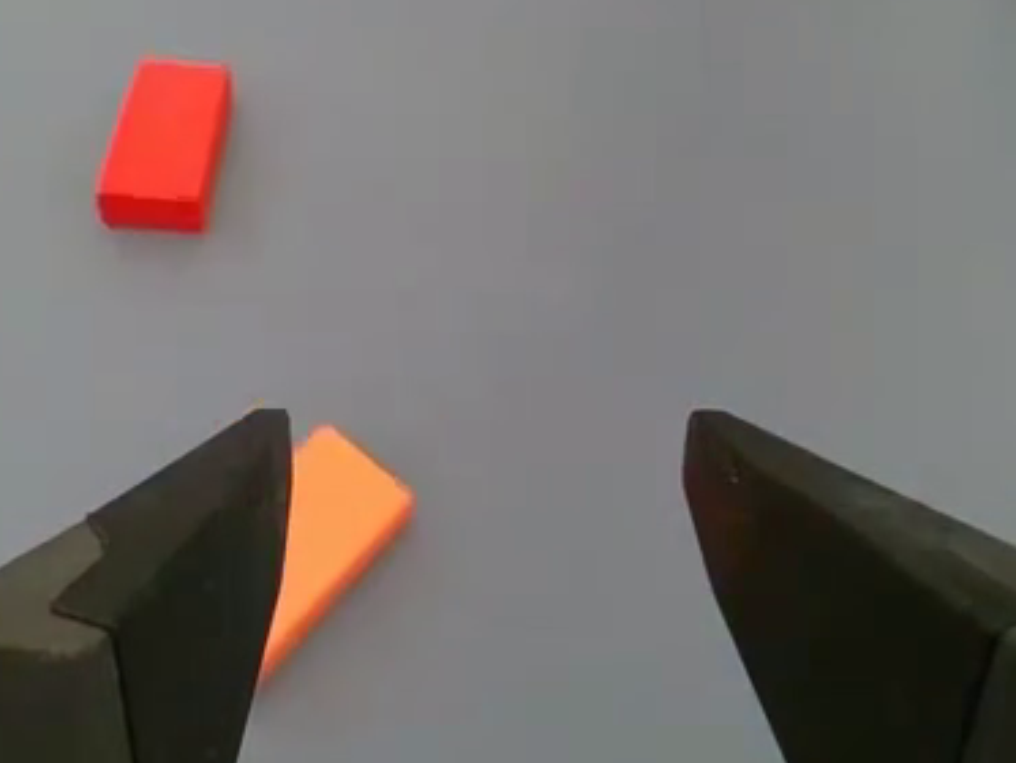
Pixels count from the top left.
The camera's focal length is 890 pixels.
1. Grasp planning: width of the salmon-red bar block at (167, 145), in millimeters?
~33 millimeters
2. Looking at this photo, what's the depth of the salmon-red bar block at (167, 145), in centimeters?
~27.0 centimeters
